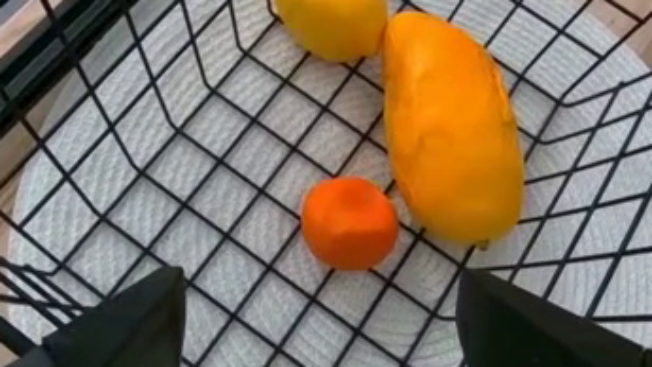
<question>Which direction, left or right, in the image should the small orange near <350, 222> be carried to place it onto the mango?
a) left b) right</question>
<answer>b</answer>
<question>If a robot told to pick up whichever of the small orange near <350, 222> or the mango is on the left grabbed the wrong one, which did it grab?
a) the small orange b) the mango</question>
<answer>b</answer>
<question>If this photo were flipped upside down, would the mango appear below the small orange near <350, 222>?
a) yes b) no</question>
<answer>a</answer>
